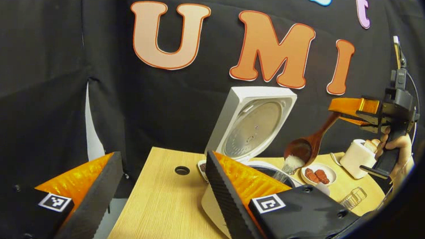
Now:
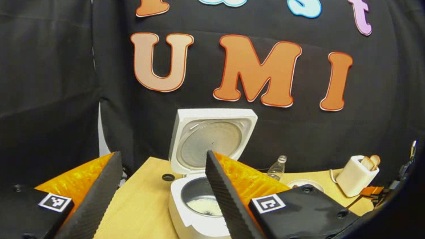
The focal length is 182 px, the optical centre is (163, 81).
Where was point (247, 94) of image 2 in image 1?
[264, 74]
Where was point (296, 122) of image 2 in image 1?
[305, 104]
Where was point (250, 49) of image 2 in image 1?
[270, 27]
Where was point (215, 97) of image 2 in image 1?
[232, 76]
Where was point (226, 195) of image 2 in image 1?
on the gripper
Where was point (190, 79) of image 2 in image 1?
[203, 55]
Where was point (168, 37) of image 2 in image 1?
[180, 8]
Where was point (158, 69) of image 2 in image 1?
[164, 43]
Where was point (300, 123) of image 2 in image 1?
[308, 106]
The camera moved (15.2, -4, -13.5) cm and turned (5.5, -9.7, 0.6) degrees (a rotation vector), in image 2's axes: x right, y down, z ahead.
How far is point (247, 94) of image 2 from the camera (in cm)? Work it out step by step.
Same point in image 1: (264, 74)
Lens distortion: too large to triangulate
Depth ≈ 70.8 cm
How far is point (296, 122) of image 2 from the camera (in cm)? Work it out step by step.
Same point in image 1: (305, 104)
Lens distortion: too large to triangulate
Depth ≈ 64.0 cm
